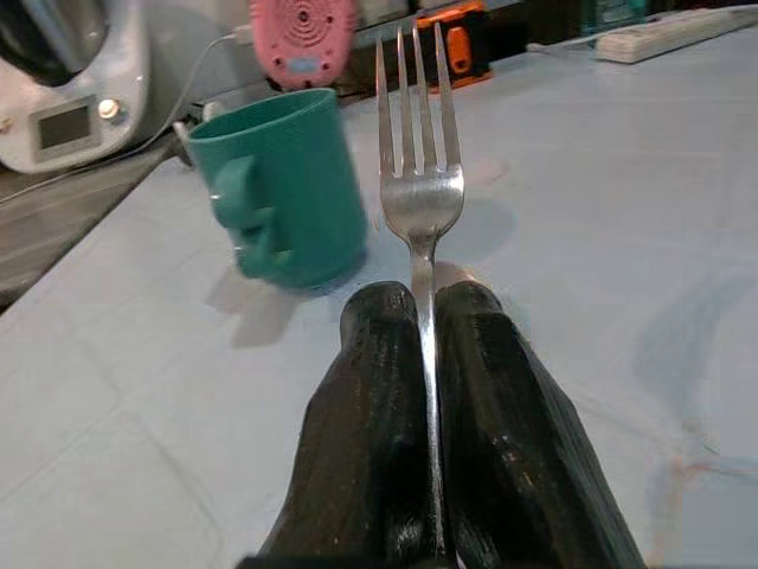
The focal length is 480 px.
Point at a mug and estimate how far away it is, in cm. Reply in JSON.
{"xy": [290, 191], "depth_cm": 21.8}
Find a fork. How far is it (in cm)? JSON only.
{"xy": [417, 178], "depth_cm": 13.0}
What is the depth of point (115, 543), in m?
0.163
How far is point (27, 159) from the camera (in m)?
0.747
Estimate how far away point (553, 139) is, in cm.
36.3
